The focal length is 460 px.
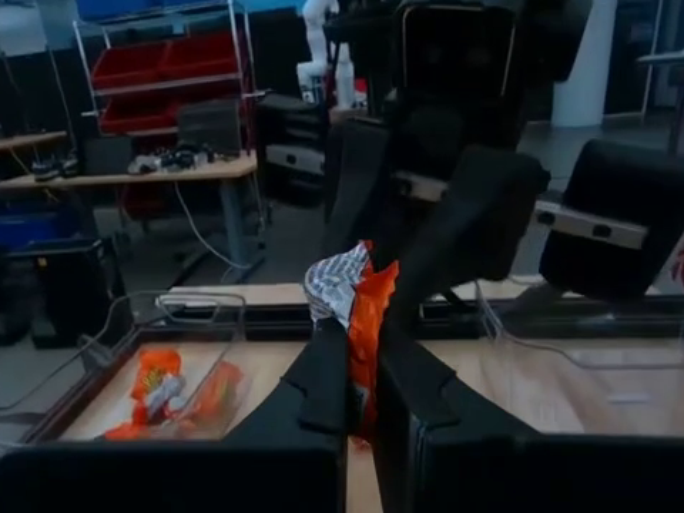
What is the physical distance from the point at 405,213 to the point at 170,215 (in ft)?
10.71

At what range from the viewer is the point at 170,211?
320.6 centimetres

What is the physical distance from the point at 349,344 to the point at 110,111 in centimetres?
381.0

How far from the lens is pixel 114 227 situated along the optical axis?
357.5 cm

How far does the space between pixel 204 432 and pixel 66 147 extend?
136.70 inches

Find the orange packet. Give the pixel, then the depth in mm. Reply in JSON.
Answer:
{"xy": [359, 378], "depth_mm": 89}

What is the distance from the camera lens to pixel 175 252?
328.4cm

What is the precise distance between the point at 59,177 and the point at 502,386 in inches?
113.59

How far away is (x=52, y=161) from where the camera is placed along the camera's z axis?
9.185 feet

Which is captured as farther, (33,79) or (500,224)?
(33,79)

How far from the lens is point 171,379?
0.50 m

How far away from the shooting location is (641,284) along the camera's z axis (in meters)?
0.19

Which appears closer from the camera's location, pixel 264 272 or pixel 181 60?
pixel 264 272

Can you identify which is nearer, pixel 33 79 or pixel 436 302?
pixel 436 302

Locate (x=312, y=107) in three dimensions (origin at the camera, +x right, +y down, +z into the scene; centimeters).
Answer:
(-1.4, -7.1, 22.0)

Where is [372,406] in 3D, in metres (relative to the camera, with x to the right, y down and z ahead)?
(0.005, 0.028, 0.086)

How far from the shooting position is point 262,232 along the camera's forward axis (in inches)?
132.04

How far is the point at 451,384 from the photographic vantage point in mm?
74
